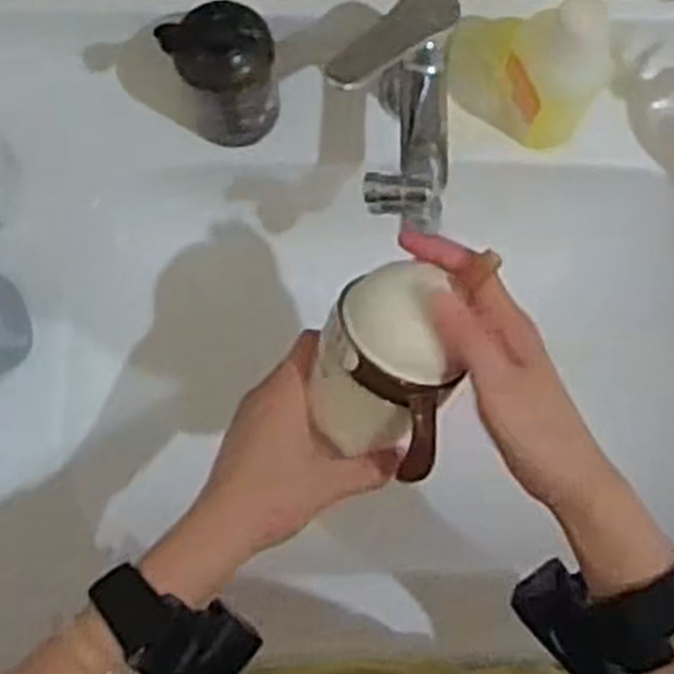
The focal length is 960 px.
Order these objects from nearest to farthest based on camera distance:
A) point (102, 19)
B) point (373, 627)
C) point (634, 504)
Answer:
1. point (634, 504)
2. point (373, 627)
3. point (102, 19)

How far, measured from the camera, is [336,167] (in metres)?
0.775

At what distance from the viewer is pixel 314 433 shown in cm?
53.7

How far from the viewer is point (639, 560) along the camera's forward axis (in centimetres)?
47.0

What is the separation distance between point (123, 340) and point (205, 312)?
144 millimetres

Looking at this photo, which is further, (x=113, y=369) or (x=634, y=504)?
(x=113, y=369)

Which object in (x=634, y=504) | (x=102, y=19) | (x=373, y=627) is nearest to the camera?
(x=634, y=504)

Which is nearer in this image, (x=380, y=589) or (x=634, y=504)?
(x=634, y=504)

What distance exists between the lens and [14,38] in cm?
67.1

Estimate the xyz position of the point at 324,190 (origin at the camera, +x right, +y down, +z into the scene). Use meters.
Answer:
(-0.010, -0.122, 0.781)

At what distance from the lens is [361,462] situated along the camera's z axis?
538mm

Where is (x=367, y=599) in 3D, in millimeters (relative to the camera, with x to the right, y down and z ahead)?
(21, 169, 663)

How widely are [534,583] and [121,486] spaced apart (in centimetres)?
32.5

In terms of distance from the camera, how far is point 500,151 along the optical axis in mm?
707

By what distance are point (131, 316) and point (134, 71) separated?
0.183 meters

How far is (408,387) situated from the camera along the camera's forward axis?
19.58 inches

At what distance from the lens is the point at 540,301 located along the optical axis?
0.728 metres

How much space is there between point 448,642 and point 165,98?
1.426ft

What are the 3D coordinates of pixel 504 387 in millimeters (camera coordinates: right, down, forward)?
(82, 23, 472)

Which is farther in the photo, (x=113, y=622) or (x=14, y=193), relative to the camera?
(x=14, y=193)

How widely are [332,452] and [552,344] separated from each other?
26.3cm

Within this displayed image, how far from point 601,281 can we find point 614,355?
0.056 meters

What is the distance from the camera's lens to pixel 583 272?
718 millimetres
